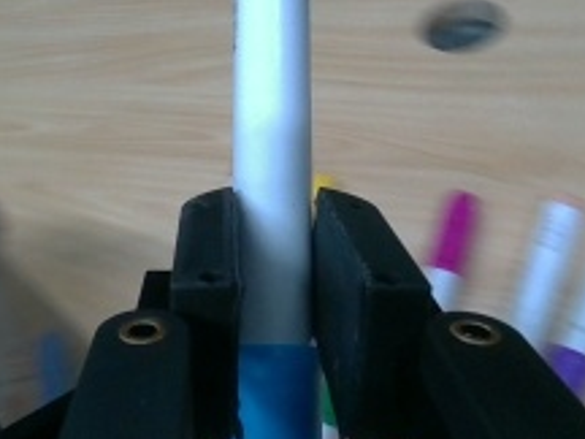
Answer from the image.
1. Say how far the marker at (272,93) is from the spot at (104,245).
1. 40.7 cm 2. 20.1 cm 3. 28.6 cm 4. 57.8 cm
3.
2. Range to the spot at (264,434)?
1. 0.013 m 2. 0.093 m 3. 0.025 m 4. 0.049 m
2.
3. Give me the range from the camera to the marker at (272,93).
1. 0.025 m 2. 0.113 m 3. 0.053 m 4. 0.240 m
2.
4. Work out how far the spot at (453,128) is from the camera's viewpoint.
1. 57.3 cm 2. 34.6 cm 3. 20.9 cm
2.
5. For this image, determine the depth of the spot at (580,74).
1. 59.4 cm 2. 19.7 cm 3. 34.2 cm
3.
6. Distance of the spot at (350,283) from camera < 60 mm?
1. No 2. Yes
1.
